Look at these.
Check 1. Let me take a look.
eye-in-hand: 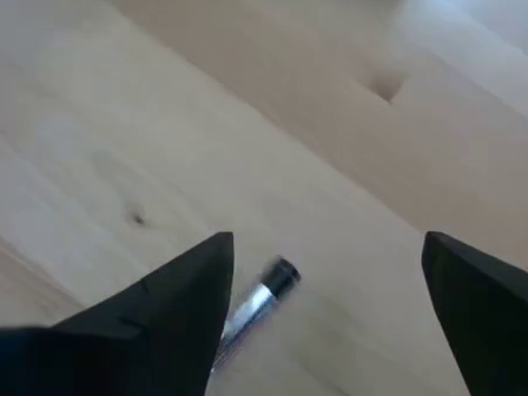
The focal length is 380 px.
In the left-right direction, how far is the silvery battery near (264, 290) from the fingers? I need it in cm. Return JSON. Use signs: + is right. {"right_cm": -2.2}
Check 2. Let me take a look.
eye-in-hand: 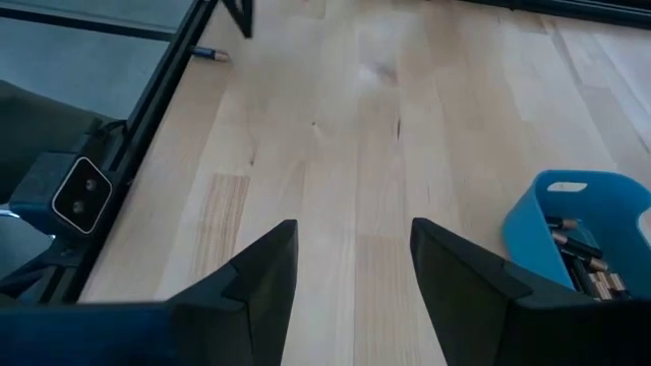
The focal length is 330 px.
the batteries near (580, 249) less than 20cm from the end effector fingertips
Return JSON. {"value": false}
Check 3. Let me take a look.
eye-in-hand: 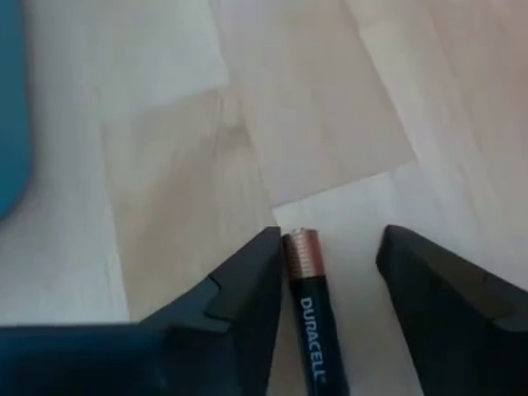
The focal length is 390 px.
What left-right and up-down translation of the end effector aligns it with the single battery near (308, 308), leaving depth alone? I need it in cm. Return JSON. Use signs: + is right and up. {"right_cm": -0.8, "up_cm": -0.1}
